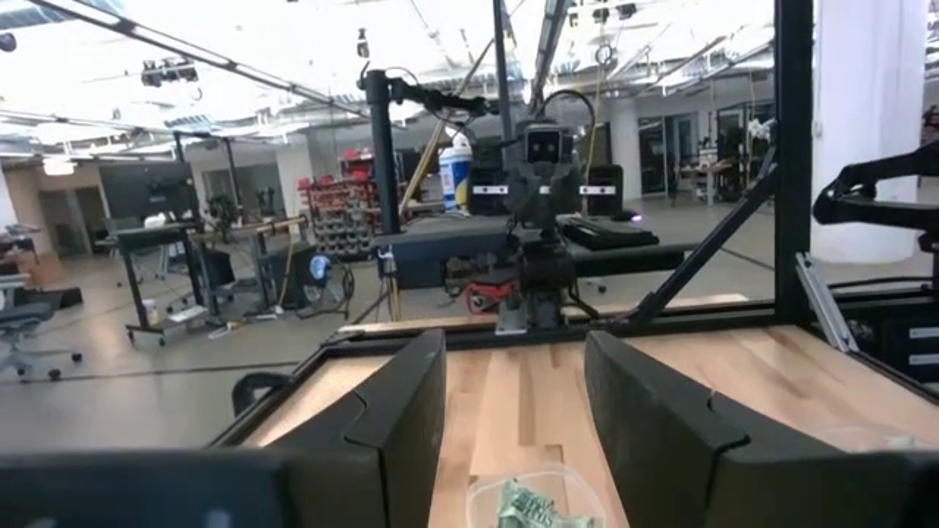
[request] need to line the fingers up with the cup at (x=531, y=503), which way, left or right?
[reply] right
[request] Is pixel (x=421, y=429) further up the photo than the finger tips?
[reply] no
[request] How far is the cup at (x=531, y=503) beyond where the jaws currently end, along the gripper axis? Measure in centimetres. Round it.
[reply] 14
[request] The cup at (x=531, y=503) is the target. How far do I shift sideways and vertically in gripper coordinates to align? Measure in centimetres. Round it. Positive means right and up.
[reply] (3, -19)
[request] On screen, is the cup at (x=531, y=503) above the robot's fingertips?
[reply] no
